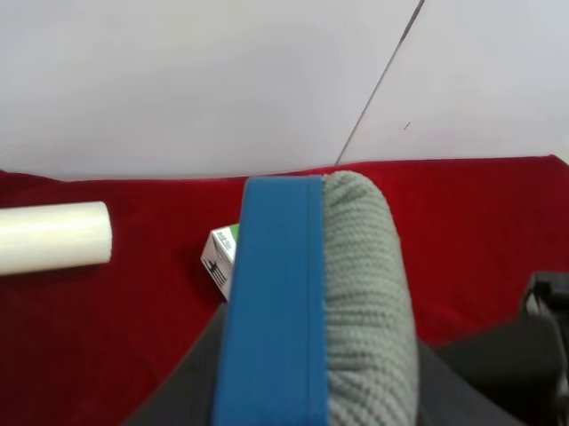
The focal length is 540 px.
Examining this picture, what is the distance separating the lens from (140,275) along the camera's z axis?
44.8 centimetres

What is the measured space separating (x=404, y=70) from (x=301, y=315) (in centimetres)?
55.4

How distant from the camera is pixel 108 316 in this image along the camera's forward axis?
0.413 m

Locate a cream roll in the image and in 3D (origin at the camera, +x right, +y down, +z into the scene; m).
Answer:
(53,238), at (-0.170, 0.018, 0.399)

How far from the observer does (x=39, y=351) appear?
377mm

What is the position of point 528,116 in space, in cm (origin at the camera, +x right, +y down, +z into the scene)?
(33.6, -13.6, 76.3)

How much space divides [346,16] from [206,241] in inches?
9.77

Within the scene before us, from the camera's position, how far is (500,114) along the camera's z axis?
0.730 m

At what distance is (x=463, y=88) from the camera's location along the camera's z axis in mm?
659

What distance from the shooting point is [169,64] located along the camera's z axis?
1.560 feet

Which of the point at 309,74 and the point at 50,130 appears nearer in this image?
the point at 50,130

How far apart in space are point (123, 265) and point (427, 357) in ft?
1.285

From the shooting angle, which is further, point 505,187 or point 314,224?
point 505,187

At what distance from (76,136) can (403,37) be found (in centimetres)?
33.4

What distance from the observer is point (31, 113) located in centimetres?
45.8

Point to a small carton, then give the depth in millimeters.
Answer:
[220, 259], 456 millimeters

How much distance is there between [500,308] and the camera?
22.86 inches

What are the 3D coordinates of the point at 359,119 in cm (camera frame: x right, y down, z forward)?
(8.3, -11.0, 62.7)

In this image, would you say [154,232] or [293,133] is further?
[293,133]
